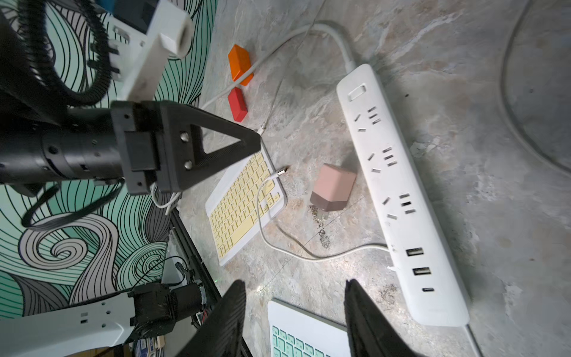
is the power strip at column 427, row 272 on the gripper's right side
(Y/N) Y
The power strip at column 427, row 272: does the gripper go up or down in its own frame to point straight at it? down
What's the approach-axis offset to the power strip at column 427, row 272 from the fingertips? 4.8 cm
